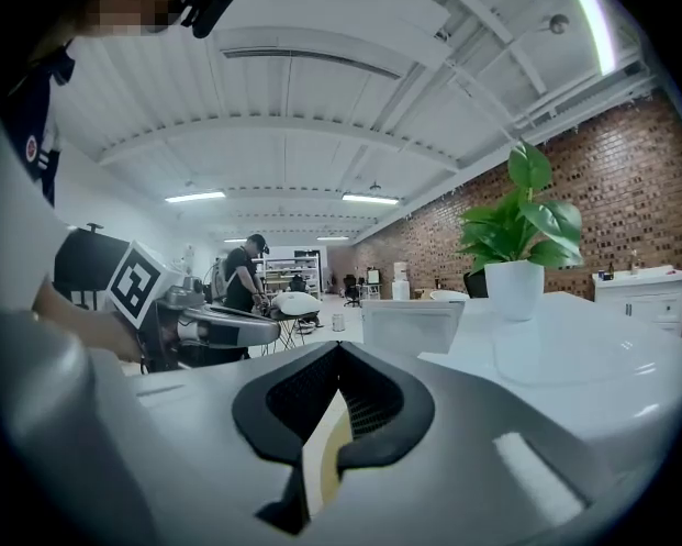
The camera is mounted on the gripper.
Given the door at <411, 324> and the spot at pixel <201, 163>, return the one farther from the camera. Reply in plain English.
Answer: Between the door at <411, 324> and the spot at pixel <201, 163>, the greater distance from the camera belongs to the spot at pixel <201, 163>.
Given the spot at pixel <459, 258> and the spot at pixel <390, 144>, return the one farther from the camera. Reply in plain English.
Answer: Between the spot at pixel <459, 258> and the spot at pixel <390, 144>, the greater distance from the camera belongs to the spot at pixel <459, 258>.
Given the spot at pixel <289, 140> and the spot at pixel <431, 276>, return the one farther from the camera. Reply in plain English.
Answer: Between the spot at pixel <289, 140> and the spot at pixel <431, 276>, the greater distance from the camera belongs to the spot at pixel <431, 276>.
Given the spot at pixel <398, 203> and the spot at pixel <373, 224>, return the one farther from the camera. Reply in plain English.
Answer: Between the spot at pixel <398, 203> and the spot at pixel <373, 224>, the greater distance from the camera belongs to the spot at pixel <373, 224>.
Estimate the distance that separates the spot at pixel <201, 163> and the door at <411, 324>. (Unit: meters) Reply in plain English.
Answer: Measured in 3D, the distance from the spot at pixel <201, 163> to the door at <411, 324> is 3.52 m.
